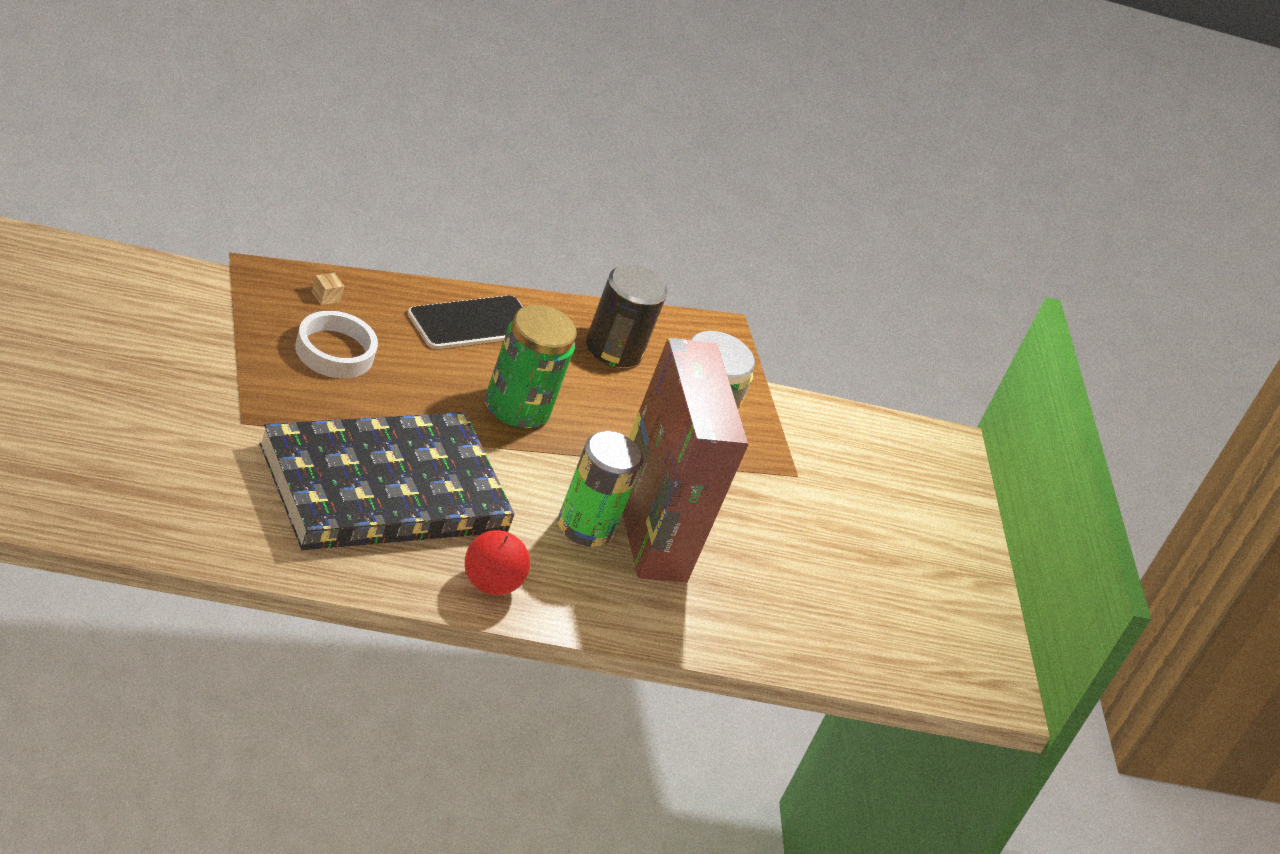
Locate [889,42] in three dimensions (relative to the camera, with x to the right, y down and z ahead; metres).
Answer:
(0.597, -0.921, 5.241)

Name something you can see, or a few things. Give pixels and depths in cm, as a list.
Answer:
- box [682,459]: 232.0 cm
- phone [464,321]: 265.2 cm

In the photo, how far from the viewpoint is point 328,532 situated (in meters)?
2.294

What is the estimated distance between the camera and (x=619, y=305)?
8.612 ft

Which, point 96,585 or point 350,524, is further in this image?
point 96,585

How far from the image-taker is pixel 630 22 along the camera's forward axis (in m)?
4.946

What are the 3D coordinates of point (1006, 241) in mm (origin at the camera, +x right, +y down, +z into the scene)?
(790, -400, 4721)

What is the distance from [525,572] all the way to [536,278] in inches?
73.38

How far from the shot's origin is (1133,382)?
445.8cm

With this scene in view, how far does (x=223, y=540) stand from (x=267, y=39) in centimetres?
238.4

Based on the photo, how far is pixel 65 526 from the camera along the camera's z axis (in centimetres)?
222.7

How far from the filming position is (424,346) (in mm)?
2607

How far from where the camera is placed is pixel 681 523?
2370mm

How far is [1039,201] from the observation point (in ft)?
16.043

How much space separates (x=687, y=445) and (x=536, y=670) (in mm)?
1139

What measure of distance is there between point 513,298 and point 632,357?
0.557 feet

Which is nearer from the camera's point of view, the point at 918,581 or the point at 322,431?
the point at 322,431

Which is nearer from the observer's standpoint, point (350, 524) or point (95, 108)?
point (350, 524)
